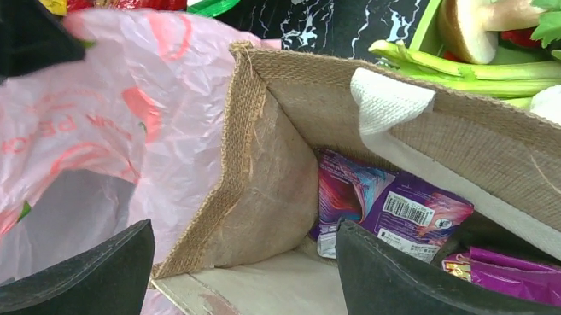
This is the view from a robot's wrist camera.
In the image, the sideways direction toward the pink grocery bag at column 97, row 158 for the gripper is left.
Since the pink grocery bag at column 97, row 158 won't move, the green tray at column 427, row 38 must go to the left in the image to meet it.
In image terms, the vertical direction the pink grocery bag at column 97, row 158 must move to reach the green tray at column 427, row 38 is up.
